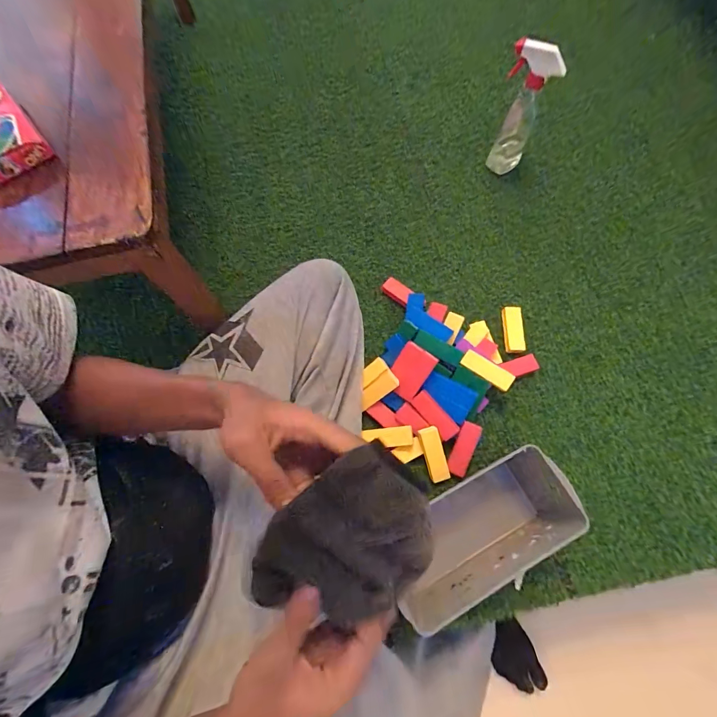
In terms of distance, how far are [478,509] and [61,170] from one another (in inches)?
28.80

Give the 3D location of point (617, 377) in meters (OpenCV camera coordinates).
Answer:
(0.470, 0.035, 0.636)

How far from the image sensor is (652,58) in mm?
875

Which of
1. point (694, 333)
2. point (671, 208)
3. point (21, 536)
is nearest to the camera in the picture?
point (21, 536)

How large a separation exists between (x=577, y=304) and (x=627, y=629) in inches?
29.29

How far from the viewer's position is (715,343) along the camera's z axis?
2.149ft

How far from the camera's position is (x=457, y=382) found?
23.32 inches

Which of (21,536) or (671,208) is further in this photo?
(671,208)

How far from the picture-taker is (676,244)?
0.728 meters

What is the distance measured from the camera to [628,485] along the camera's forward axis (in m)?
0.574

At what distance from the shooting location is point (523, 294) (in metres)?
0.692

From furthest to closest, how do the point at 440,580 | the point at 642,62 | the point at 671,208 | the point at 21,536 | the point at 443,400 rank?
the point at 642,62 → the point at 671,208 → the point at 443,400 → the point at 440,580 → the point at 21,536

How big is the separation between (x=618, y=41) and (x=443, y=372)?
99.3cm

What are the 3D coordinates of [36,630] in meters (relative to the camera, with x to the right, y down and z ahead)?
(-0.216, 0.183, 0.236)

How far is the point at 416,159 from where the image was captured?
2.669 ft

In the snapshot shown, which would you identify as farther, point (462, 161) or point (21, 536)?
point (462, 161)

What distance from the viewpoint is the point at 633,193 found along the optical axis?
0.775 meters

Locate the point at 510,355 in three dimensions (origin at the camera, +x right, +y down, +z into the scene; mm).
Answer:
(278, -5, 645)

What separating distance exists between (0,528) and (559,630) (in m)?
1.053

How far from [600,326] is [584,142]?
18.74 inches

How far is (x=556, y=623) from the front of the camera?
0.832 meters

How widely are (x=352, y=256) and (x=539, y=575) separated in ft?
2.113

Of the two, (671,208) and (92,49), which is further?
(671,208)
